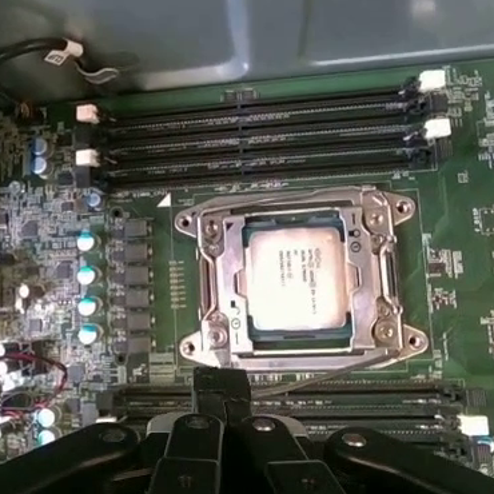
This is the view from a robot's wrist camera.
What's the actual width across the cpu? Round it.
4 centimeters

